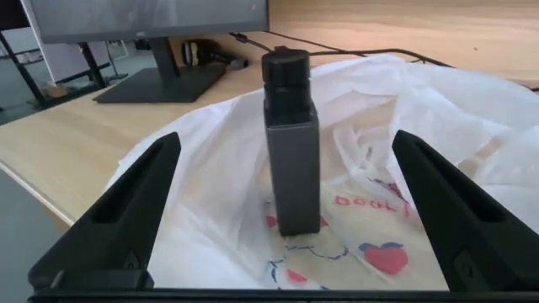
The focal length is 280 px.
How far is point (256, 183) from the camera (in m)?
0.279
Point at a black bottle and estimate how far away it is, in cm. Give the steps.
Pixel: (290, 117)
Opposite edges: (268, 143), (318, 138)
Span in pixels = √((318 − 268)² + (143 − 138)²) = 50 px
Real span ≈ 3.3 cm
Depth = focal length × real span ÷ span in pixels = 280 × 3.3 ÷ 50 = 18.5 cm
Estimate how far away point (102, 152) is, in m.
0.391
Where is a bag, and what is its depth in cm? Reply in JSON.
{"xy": [381, 95], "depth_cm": 29.5}
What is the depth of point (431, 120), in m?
0.248
